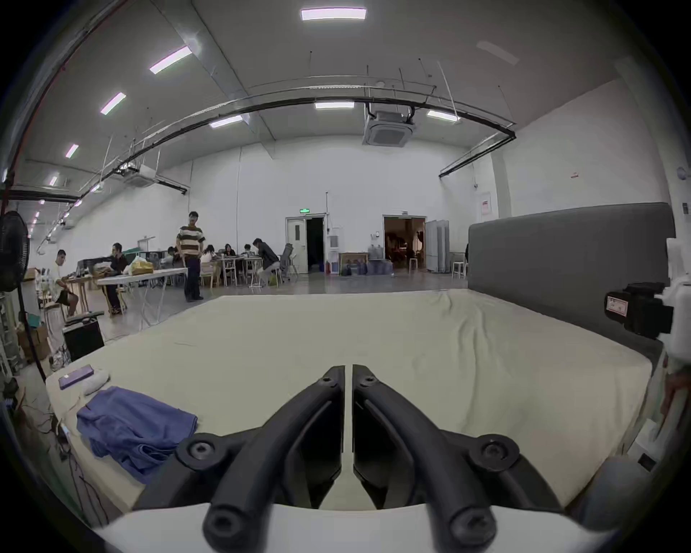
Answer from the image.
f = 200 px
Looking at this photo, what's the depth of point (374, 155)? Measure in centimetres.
670.2 cm
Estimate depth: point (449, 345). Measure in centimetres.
59.0 cm
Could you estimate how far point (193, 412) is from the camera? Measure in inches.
11.3 in
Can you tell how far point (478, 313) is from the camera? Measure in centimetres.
85.6 cm
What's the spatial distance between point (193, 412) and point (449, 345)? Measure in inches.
28.5 in
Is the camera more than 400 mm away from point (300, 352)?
yes
